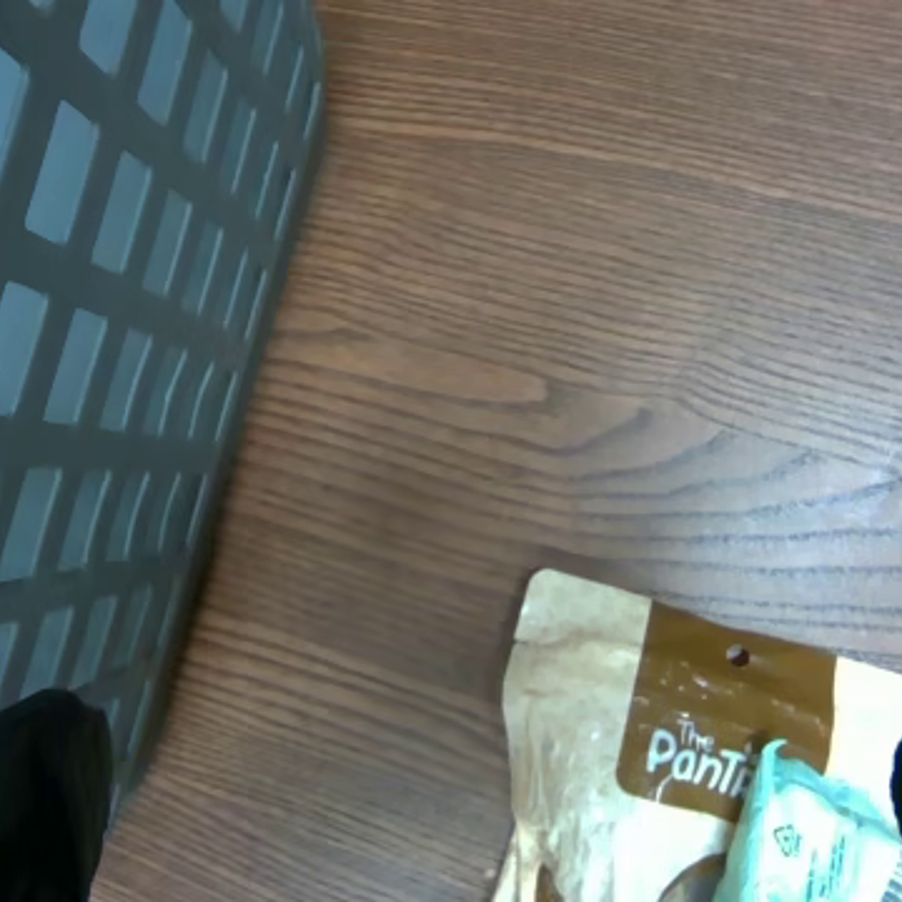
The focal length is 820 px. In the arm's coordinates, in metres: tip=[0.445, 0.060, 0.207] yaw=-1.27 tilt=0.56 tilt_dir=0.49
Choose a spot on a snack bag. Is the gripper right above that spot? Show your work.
Snack bag: at (652, 697)
Going straight down, the gripper lands at: (551, 598)
Error right in the picture ≈ 0.035 m
Error up in the picture ≈ -0.032 m
Picture right, in the arm's axes = (cos(yaw), sin(yaw)) = (cos(-1.27), sin(-1.27)) = (0.296, -0.955)
Picture up, in the arm's axes = (-sin(yaw), cos(yaw)) = (0.955, 0.296)
Move = error right · picture right + error up · picture up = 0.035 · (0.296, -0.955) + (-0.032) · (0.955, 0.296) = (-0.020, -0.043) m
Goal = tip + move = (0.445, 0.060) + (-0.020, -0.043) = (0.425, 0.017) m
Distance to move = √((-0.020)² + (-0.043)²) = 0.047 m
Lined up (within 0.02 m)? 0.047 ≥ 0.02, so no
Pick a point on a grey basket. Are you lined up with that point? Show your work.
Grey basket: at (1, 174)
Going straight down, the gripper lands at: (551, 598)
Error right in the picture ≈ -0.089 m
Error up in the picture ≈ 0.086 m
Picture right, in the arm's axes = (cos(yaw), sin(yaw)) = (cos(-1.27), sin(-1.27)) = (0.296, -0.955)
Picture up, in the arm's axes = (-sin(yaw), cos(yaw)) = (0.955, 0.296)
Move = error right · picture right + error up · picture up = -0.089 · (0.296, -0.955) + 0.086 · (0.955, 0.296) = (0.056, 0.110) m
Goal = tip + move = (0.445, 0.060) + (0.056, 0.110) = (0.501, 0.170) m
Distance to move = √(0.056² + 0.110²) = 0.123 m
Lined up (within 0.02 m)? 0.123 ≥ 0.02, so no
